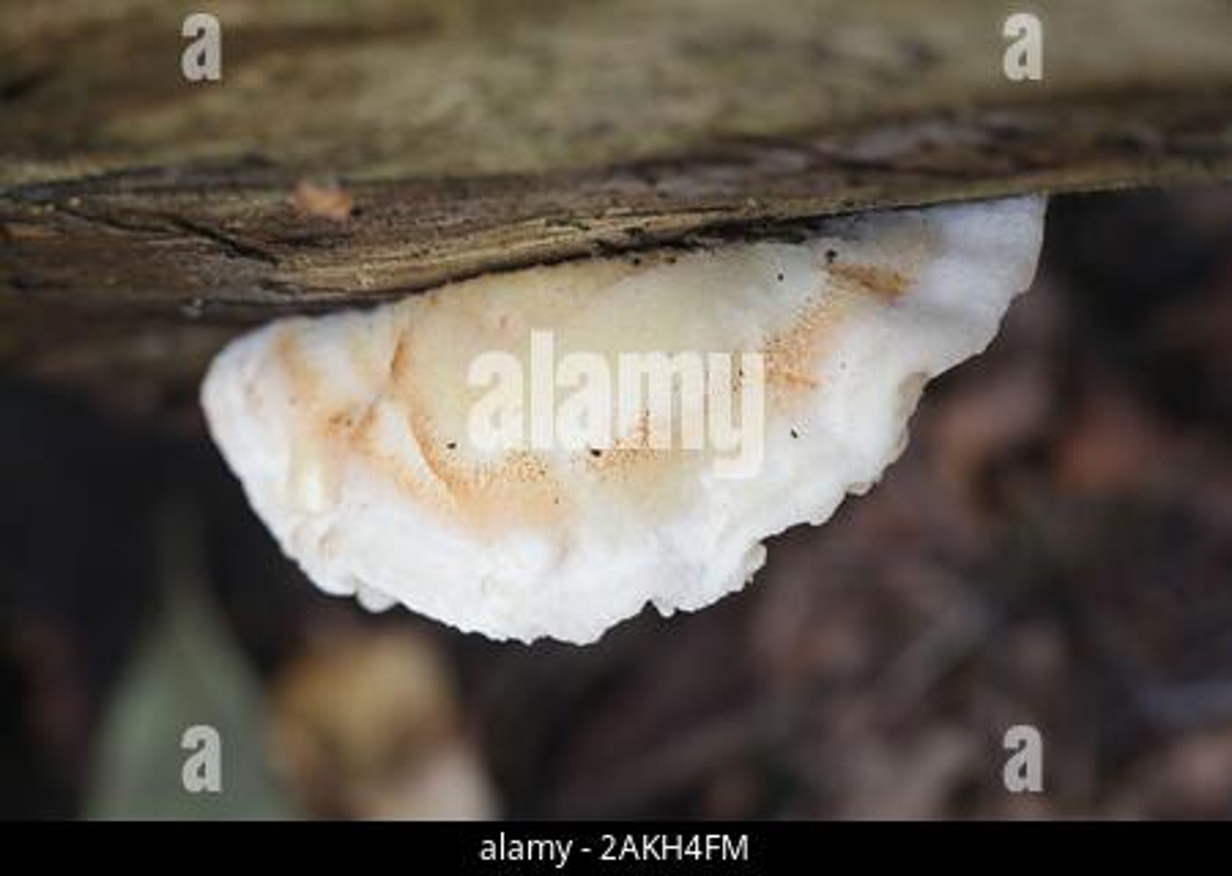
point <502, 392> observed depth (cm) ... 18.0
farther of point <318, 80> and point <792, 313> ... point <792, 313>
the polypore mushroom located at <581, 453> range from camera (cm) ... 17.9
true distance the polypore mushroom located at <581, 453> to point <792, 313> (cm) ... 2.0
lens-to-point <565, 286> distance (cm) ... 17.7
